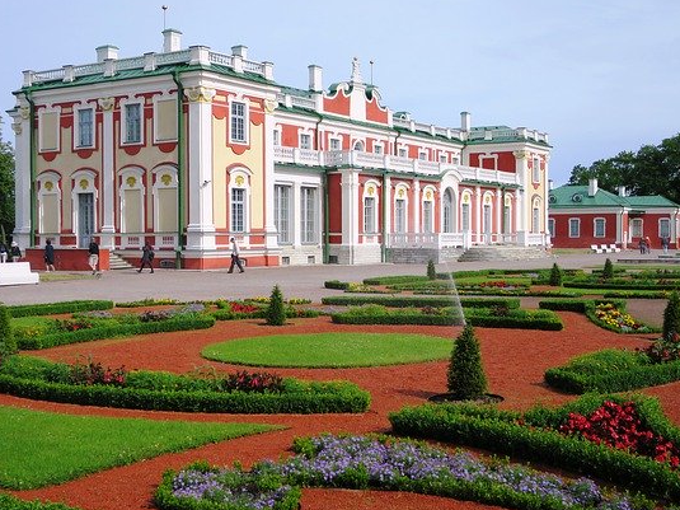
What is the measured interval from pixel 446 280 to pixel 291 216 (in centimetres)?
2042

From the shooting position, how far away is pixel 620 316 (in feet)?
60.4

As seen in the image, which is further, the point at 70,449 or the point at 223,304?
the point at 223,304

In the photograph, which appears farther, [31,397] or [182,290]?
[182,290]

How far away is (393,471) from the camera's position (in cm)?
741

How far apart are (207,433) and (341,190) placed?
38.0 metres

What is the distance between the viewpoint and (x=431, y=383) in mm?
11823

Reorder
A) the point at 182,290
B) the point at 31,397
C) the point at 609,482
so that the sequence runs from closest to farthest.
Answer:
the point at 609,482 → the point at 31,397 → the point at 182,290

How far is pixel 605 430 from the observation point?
8161mm

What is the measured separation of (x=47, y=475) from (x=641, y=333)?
12.7m

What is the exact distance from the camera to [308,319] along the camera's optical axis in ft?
63.4

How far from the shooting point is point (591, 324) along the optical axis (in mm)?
18382

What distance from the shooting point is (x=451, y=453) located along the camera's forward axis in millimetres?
7949

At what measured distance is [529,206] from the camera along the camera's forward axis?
219ft

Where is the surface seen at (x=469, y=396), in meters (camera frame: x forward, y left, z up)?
(10.18, -1.55, -1.68)

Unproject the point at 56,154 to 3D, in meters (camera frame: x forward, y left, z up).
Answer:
(43.00, 14.16, 5.02)

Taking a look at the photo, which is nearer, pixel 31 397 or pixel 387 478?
pixel 387 478

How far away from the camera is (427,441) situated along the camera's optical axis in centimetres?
857

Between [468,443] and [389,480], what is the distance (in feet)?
4.57

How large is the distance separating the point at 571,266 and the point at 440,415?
36309mm

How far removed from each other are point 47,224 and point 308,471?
38724 millimetres

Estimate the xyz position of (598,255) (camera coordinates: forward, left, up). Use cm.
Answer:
(6602, -2005, 0)

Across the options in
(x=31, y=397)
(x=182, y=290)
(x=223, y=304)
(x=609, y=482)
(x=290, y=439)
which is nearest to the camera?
(x=609, y=482)
